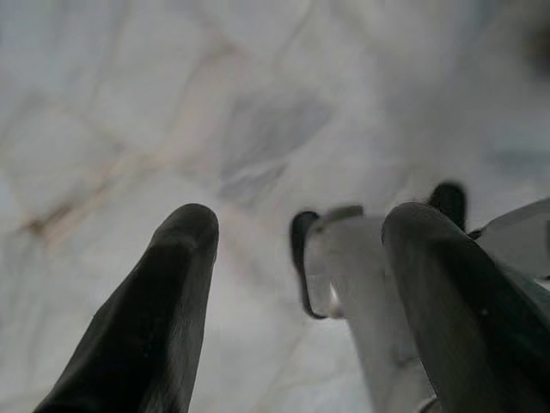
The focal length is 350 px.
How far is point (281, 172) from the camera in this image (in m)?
0.617

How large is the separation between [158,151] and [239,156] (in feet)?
0.464

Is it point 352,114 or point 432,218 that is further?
point 352,114

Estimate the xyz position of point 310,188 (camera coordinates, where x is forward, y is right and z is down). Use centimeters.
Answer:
(62.0, 6.4, -3.5)

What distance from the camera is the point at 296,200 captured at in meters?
0.621

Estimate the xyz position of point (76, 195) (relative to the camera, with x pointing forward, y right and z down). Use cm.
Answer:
(61.6, -35.1, -2.1)

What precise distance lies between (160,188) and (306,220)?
265 millimetres

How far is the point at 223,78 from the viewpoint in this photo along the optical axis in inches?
23.38

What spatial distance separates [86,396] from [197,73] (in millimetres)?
596

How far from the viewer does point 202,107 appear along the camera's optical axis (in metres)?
0.600

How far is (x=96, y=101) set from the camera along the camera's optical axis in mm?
598

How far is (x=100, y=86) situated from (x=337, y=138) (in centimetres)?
42.0

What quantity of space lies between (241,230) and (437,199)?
0.353m

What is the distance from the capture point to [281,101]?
0.602 m

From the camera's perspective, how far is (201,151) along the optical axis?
61.0cm

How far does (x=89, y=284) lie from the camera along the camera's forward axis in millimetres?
635

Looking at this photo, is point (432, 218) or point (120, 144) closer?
point (432, 218)

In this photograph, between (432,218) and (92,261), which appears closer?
(432,218)

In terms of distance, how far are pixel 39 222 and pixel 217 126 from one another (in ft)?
1.195

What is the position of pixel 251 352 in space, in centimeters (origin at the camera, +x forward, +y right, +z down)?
(64.2, -4.3, 26.8)

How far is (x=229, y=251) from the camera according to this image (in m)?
0.626
